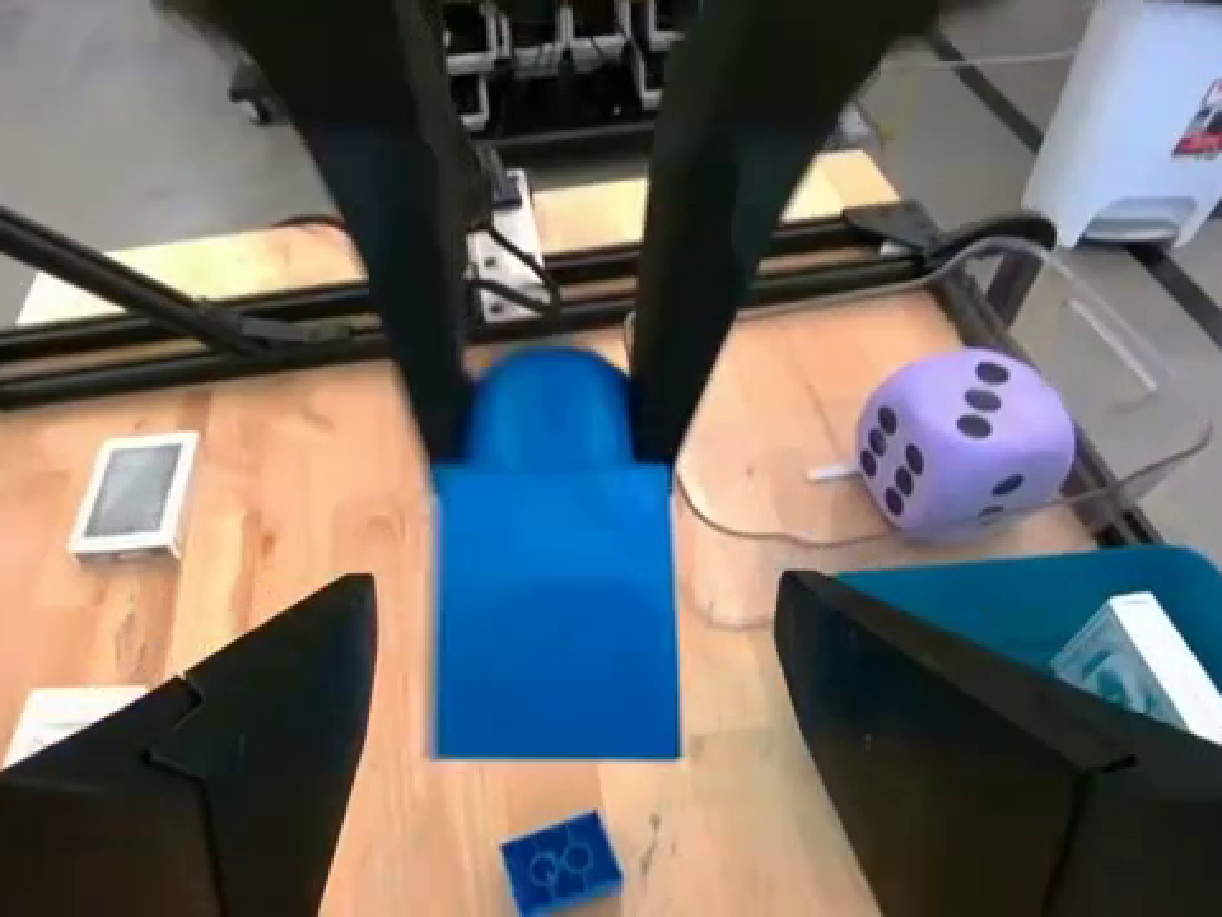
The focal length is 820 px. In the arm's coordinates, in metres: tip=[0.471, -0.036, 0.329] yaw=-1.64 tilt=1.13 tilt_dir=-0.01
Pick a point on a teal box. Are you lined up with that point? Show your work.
Teal box: pixel (1129, 663)
Where the gripper would land if lowered straight down: (575, 602)
Error right in the image ≈ 0.243 m
Error up in the image ≈ 0.126 m, after correcting for the viewing angle (in raw pixels, the point is below the landing spot)
Image right, in the arm's axes = (cos(yaw), sin(yaw)) = (cos(-1.64), sin(-1.64)) = (-0.069, -0.998)
Image up, in the arm's axes = (-sin(yaw), cos(yaw)) = (0.998, -0.069)
Move = error right × image right + error up × image up = 0.243 × (-0.069, -0.998) + 0.126 × (0.998, -0.069) = (0.109, -0.251) m
Target = tip + move = (0.471, -0.036) + (0.109, -0.251) = (0.580, -0.287) m
Distance to move = √(0.109² + (-0.251)²) = 0.274 m
Lined up (within 0.02 m)? 0.274 ≥ 0.02, so no
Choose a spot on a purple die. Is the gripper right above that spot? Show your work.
Purple die: pixel (963, 439)
Where the gripper would land if lowered straight down: (575, 602)
Error right in the image ≈ 0.203 m
Error up in the image ≈ 0.236 m
Image right, in the arm's axes = (cos(yaw), sin(yaw)) = (cos(-1.64), sin(-1.64)) = (-0.069, -0.998)
Image up, in the arm's axes = (-sin(yaw), cos(yaw)) = (0.998, -0.069)
Move = error right × image right + error up × image up = 0.203 × (-0.069, -0.998) + 0.236 × (0.998, -0.069) = (0.222, -0.219) m
Target = tip + move = (0.471, -0.036) + (0.222, -0.219) = (0.693, -0.255) m
Distance to move = √(0.222² + (-0.219)²) = 0.312 m
Lined up (within 0.02 m)? 0.312 ≥ 0.02, so no
